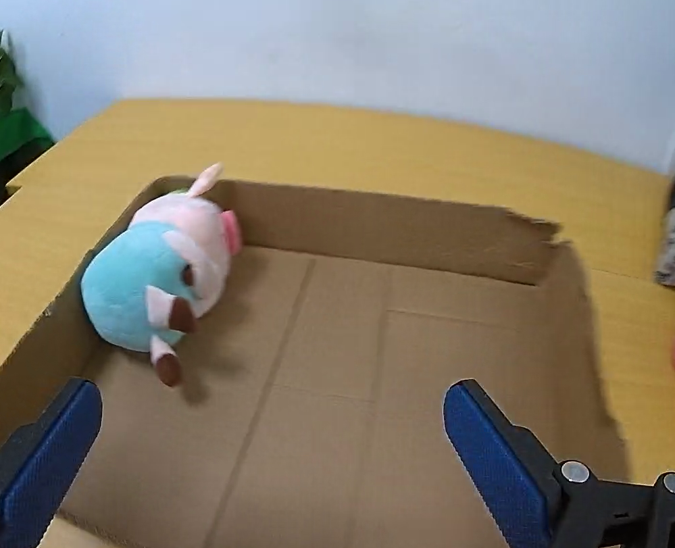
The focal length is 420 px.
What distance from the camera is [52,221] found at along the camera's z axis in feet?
1.63

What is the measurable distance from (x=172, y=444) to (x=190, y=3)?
83.7 centimetres

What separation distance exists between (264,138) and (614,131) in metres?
0.77

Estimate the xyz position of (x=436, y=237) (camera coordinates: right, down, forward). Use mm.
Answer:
(114, -40, 463)

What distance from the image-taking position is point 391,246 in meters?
0.47

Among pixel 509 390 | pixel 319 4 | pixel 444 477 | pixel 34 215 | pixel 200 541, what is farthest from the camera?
pixel 319 4

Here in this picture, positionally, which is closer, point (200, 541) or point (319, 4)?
point (200, 541)

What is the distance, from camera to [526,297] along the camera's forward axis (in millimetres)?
436

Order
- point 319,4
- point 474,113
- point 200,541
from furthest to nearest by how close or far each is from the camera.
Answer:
point 474,113
point 319,4
point 200,541

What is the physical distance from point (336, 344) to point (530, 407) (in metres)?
0.19

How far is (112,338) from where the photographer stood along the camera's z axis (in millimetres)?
312

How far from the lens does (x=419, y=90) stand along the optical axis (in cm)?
78.6

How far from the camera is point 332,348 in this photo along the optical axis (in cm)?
37.6

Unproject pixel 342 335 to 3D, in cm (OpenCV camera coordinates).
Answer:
(0.5, 5.8, 38.8)

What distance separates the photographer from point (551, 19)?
0.62m

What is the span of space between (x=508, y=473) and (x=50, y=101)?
127.7cm

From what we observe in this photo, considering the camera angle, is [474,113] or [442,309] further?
[474,113]

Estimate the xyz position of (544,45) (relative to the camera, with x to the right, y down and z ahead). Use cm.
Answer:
(43.3, -44.2, 66.5)

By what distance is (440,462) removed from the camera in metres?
0.30

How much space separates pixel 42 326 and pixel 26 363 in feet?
0.11

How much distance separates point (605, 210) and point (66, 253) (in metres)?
0.83

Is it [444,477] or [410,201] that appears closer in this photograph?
[444,477]

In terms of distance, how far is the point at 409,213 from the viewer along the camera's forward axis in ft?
1.48
